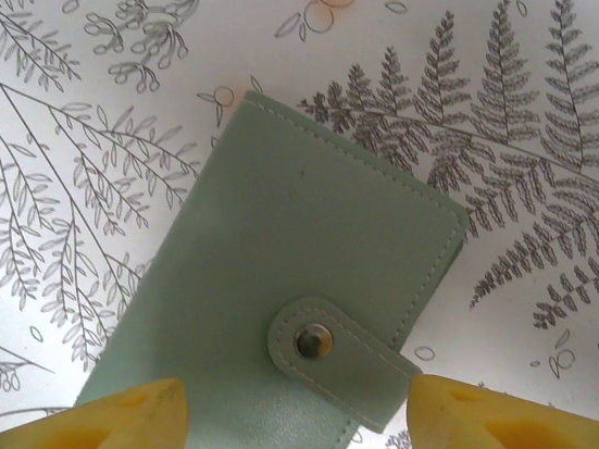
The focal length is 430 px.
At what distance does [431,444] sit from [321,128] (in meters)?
0.076

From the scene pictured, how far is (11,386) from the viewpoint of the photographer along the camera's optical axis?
0.133 meters

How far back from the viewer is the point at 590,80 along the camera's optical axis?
13.4 cm

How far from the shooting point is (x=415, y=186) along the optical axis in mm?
112

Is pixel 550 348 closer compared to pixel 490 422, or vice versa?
pixel 490 422

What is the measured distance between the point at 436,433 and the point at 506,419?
1.3 cm

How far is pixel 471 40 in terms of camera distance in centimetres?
13.3

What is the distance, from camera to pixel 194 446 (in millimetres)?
111

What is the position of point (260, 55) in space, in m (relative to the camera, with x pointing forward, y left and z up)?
(0.132, 0.012, 0.052)

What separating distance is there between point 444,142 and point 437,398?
83 millimetres

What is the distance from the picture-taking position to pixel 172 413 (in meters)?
0.083

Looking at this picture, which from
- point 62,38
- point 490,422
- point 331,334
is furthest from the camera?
point 62,38

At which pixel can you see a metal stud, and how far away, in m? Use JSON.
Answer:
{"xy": [315, 341], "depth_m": 0.109}

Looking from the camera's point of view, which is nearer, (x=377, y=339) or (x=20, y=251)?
(x=377, y=339)

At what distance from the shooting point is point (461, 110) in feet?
0.439

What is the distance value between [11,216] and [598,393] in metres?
0.197

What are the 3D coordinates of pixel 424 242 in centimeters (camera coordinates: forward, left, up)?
(11.2, -3.3, -0.5)

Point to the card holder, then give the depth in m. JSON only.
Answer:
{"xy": [289, 267], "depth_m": 0.110}

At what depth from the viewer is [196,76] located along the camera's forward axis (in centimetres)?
13.2
